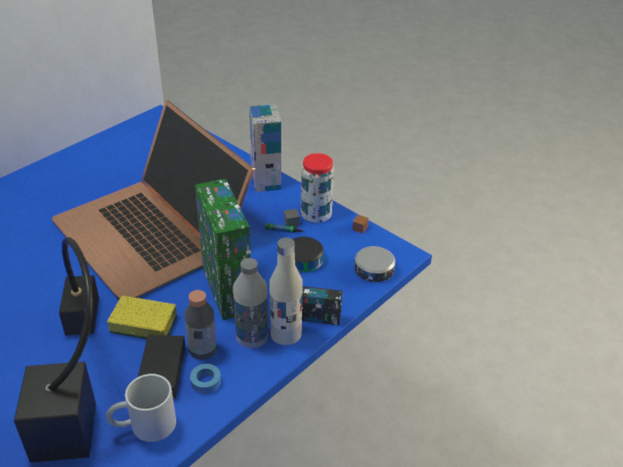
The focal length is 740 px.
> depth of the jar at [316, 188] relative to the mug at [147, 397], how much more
I'd say 0.36 metres.
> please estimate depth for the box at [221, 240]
Its depth is about 1.34 metres.
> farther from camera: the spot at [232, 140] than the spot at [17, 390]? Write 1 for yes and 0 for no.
1
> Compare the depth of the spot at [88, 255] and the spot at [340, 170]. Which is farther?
That's the spot at [340, 170].
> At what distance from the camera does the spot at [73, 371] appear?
The camera is 1.22 metres from the spot at [73, 371].
